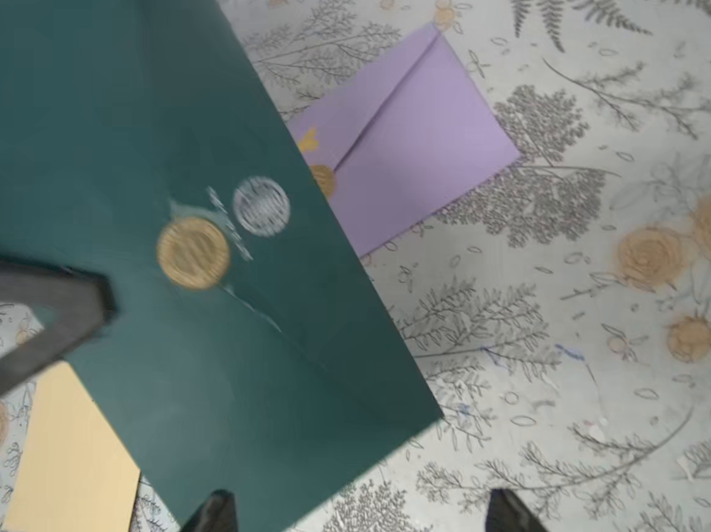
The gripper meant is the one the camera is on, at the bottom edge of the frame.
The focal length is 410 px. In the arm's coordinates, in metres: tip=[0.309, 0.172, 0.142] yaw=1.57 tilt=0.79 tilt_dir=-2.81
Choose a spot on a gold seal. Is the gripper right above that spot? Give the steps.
Gold seal: pixel (195, 252)
Spot straight below the gripper: (441, 453)
Error right in the image ≈ -0.071 m
Error up in the image ≈ 0.072 m
Image right, in the arm's axes = (cos(yaw), sin(yaw)) = (cos(1.57), sin(1.57)) = (0.001, 1.000)
Image up, in the arm's axes = (-sin(yaw), cos(yaw)) = (-1.000, 0.001)
Move = error right × image right + error up × image up = -0.071 × (0.001, 1.000) + 0.072 × (-1.000, 0.001) = (-0.072, -0.071) m
Target = tip + move = (0.309, 0.172) + (-0.072, -0.071) = (0.237, 0.101) m
Length of the move = √((-0.072)² + (-0.071)²) = 0.101 m
Lined up (within 0.02 m)? 0.101 ≥ 0.02, so no
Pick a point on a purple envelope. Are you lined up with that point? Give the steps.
Purple envelope: pixel (415, 152)
Spot straight below the gripper: (441, 453)
Error right in the image ≈ -0.008 m
Error up in the image ≈ 0.160 m
Image right, in the arm's axes = (cos(yaw), sin(yaw)) = (cos(1.57), sin(1.57)) = (0.001, 1.000)
Image up, in the arm's axes = (-sin(yaw), cos(yaw)) = (-1.000, 0.001)
Move = error right × image right + error up × image up = -0.008 × (0.001, 1.000) + 0.160 × (-1.000, 0.001) = (-0.160, -0.008) m
Target = tip + move = (0.309, 0.172) + (-0.160, -0.008) = (0.149, 0.164) m
Length of the move = √((-0.160)² + (-0.008)²) = 0.160 m
Lined up (within 0.02 m)? 0.160 ≥ 0.02, so no
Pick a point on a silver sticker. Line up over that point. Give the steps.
Silver sticker: pixel (261, 206)
Spot straight below the gripper: (441, 453)
Error right in the image ≈ -0.048 m
Error up in the image ≈ 0.088 m
Image right, in the arm's axes = (cos(yaw), sin(yaw)) = (cos(1.57), sin(1.57)) = (0.001, 1.000)
Image up, in the arm's axes = (-sin(yaw), cos(yaw)) = (-1.000, 0.001)
Move = error right × image right + error up × image up = -0.048 × (0.001, 1.000) + 0.088 × (-1.000, 0.001) = (-0.088, -0.048) m
Target = tip + move = (0.309, 0.172) + (-0.088, -0.048) = (0.221, 0.124) m
Length of the move = √((-0.088)² + (-0.048)²) = 0.100 m
Lined up before the move (within 0.02 m)? 0.100 ≥ 0.02, so no
